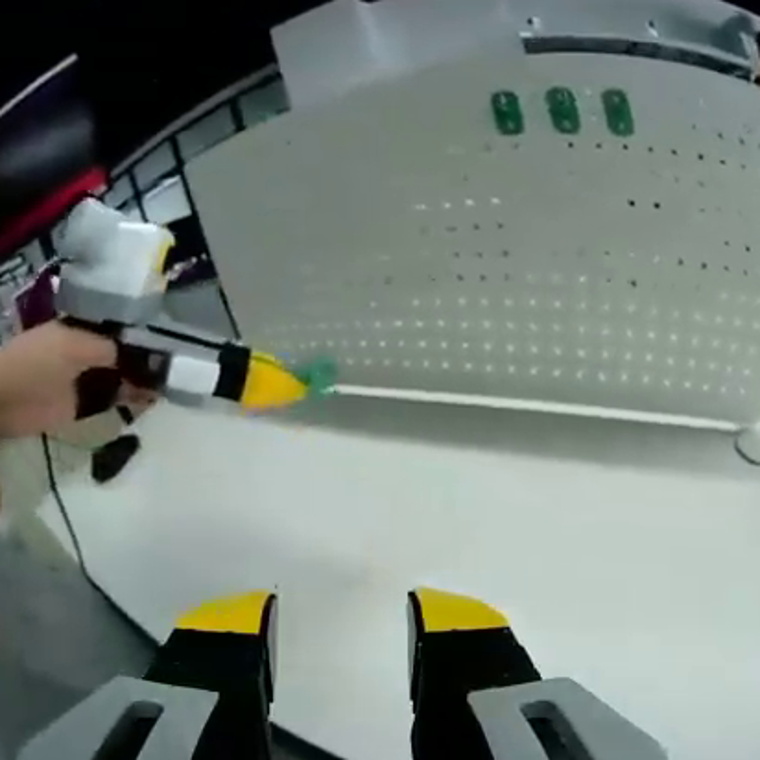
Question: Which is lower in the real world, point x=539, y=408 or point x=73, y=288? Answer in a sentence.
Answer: Point x=539, y=408 is lower.

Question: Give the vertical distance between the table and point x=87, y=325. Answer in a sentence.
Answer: Its height is 9.3 inches.

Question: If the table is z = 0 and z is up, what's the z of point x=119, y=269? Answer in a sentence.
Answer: Its height is 10.2 inches.

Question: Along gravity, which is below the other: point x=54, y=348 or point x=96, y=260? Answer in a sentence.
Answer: It's point x=54, y=348.

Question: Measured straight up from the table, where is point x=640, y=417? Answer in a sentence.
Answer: Its height is 0.0 inches.

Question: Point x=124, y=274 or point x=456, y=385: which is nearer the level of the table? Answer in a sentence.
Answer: Point x=456, y=385 is lower.

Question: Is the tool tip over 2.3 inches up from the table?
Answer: Yes.

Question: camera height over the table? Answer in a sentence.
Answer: The camera is at 10.3 inches.

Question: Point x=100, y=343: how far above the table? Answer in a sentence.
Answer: Its height is 8.8 inches.

